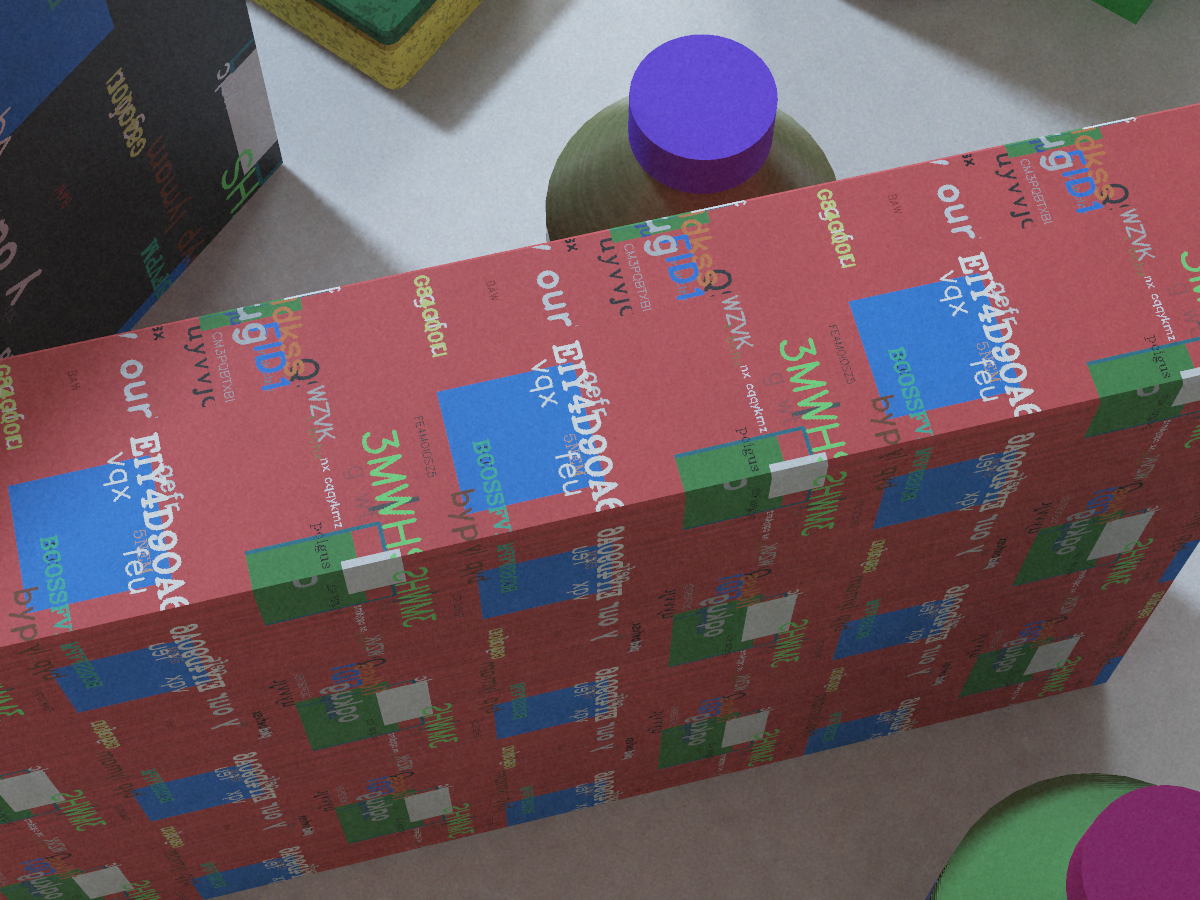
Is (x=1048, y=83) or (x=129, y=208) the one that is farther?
(x=1048, y=83)

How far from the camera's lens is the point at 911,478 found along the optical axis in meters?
0.40

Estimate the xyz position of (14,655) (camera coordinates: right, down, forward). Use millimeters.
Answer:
(-96, 34, 369)

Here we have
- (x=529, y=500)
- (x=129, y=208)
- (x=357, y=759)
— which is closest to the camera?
(x=529, y=500)

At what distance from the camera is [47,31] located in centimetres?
48.2

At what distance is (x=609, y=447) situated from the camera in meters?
0.38

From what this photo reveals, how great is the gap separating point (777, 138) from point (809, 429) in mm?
110

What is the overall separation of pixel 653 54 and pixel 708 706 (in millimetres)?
141

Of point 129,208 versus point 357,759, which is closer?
point 357,759

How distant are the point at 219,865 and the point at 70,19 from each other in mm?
191

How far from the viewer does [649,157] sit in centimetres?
45.5

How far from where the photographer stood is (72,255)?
54.5cm

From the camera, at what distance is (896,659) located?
1.619 ft

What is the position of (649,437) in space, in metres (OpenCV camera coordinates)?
(0.008, -0.002, 0.383)

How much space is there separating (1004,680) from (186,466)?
0.753ft

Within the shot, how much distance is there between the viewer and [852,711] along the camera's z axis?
1.714 ft

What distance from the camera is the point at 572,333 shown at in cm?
39.1

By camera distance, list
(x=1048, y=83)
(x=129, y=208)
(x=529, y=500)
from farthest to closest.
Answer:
(x=1048, y=83) → (x=129, y=208) → (x=529, y=500)

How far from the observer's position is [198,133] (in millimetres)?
565

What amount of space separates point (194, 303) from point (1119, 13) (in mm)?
272

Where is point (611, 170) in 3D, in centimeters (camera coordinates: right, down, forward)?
(0.2, -5.9, 47.4)

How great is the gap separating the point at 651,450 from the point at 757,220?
0.161 ft
